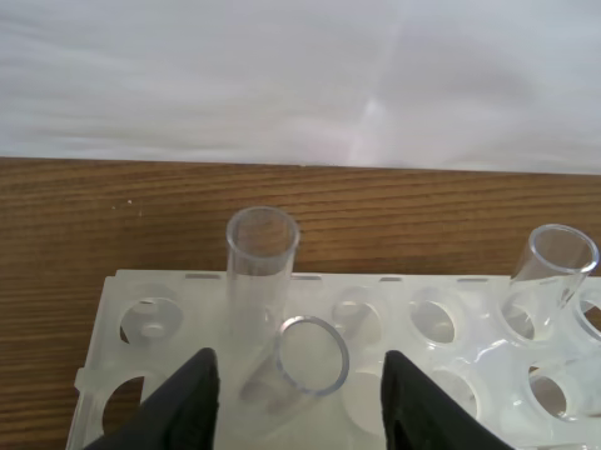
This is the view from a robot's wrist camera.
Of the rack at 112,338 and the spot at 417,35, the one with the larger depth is the spot at 417,35.
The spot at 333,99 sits two hundred sixty-two millimetres from the camera.
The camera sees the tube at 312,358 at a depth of one hundred nineteen millimetres.
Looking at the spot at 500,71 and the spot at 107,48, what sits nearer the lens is the spot at 107,48.
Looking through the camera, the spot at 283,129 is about two hundred seventy-five millimetres away.
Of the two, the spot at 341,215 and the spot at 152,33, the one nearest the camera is the spot at 152,33.
